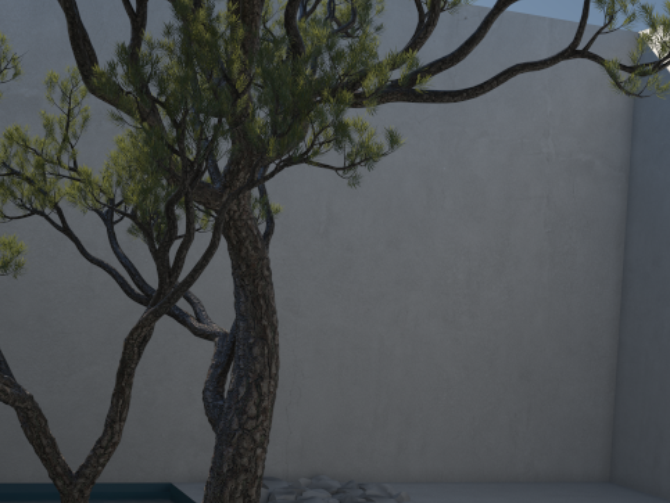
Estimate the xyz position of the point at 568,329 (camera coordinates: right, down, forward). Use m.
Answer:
(1.40, 0.47, 7.28)

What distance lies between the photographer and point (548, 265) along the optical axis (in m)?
7.24

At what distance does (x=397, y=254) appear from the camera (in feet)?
22.7

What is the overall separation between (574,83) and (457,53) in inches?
174

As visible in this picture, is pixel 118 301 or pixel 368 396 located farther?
pixel 368 396

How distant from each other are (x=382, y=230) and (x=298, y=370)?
914 millimetres

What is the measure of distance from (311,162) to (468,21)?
4432 mm

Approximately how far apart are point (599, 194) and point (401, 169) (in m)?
1.30

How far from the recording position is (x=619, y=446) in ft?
23.9

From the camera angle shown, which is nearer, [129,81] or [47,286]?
[129,81]

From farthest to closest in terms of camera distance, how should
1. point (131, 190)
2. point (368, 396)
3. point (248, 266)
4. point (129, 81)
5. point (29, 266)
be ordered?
point (368, 396)
point (29, 266)
point (248, 266)
point (131, 190)
point (129, 81)

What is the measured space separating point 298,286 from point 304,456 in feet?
3.08

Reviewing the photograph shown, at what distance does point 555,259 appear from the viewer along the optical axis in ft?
23.8

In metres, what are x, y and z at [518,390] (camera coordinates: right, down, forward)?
(1.08, 0.82, 7.17)

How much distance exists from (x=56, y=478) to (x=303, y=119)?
1277 millimetres

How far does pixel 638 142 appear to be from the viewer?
7.35 metres

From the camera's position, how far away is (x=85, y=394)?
6.33 m

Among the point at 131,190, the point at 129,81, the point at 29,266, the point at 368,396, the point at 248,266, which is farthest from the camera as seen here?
the point at 368,396

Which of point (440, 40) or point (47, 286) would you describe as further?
point (440, 40)

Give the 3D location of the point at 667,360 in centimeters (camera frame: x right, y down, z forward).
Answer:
(190, 63, 690)

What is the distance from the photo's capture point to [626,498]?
6766 millimetres

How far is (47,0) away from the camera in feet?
20.6

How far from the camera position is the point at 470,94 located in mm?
3047
